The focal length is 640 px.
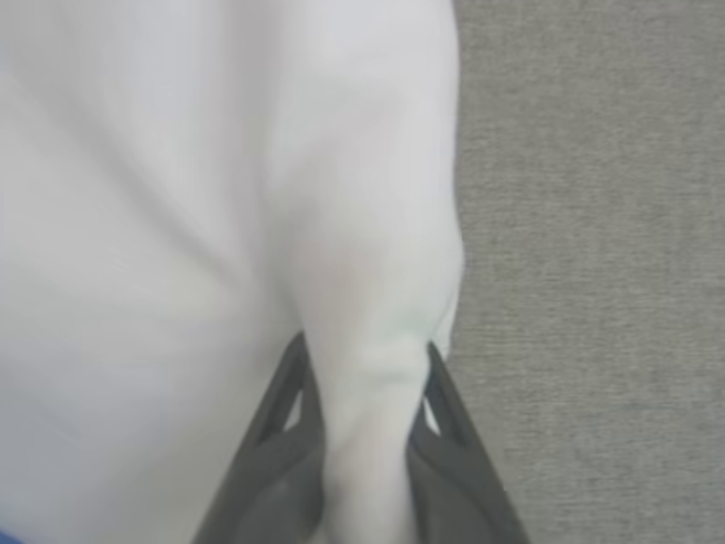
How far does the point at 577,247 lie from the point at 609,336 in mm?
25

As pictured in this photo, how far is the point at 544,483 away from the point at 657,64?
124 mm

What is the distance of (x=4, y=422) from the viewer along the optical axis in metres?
0.14

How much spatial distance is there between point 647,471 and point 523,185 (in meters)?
0.08

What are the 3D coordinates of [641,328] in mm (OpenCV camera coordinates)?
(75, 15, 174)

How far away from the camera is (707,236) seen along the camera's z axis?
0.18 m

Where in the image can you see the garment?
(91, 216)

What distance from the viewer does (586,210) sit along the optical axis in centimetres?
17.7

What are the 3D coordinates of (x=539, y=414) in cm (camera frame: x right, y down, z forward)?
(4.5, 3.7, 16.5)

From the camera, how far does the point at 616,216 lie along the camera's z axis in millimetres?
179

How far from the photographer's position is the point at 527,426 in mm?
164

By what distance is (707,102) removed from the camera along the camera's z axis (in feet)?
0.63

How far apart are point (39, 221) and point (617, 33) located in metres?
0.17

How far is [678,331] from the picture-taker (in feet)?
0.58

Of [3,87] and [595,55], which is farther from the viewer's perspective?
[595,55]

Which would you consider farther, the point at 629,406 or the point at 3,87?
the point at 629,406

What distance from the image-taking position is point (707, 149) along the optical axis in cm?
18.8
